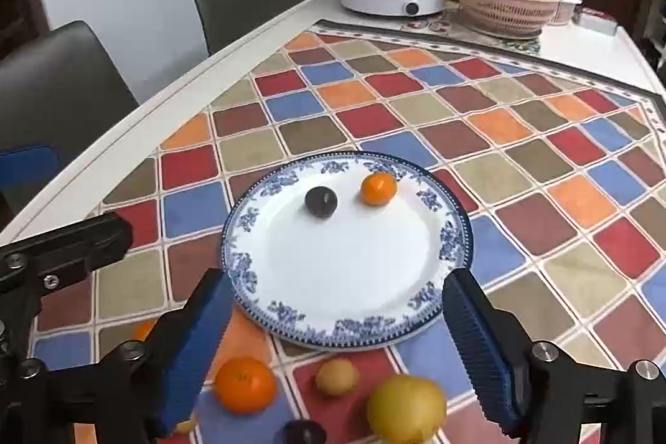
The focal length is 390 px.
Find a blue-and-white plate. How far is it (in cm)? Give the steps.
Location: (350, 279)
Endpoints: (221, 250), (472, 250)
Size in pixels = 472 − 221 = 251 px
True size ≈ 21.2 cm
Distance = focal length × true size ÷ size in pixels = 390 × 21.2 ÷ 251 = 32.9 cm
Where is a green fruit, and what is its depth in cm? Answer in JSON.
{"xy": [406, 409], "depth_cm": 18.3}
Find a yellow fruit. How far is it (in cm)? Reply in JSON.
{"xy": [337, 378], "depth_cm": 22.0}
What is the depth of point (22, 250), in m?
0.09
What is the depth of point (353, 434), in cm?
20.8
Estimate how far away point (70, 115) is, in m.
0.71
